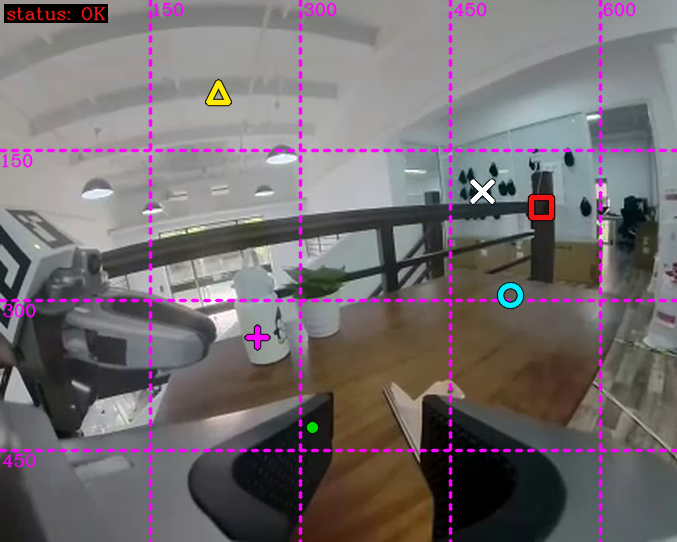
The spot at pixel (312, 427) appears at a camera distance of 8cm.
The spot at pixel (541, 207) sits 144cm from the camera.
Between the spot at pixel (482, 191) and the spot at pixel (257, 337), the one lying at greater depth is the spot at pixel (482, 191).
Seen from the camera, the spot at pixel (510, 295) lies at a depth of 55cm.
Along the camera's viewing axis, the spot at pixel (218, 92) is 333cm out.
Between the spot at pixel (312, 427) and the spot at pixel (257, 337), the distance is 39cm.
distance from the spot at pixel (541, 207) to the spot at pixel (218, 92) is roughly 469cm
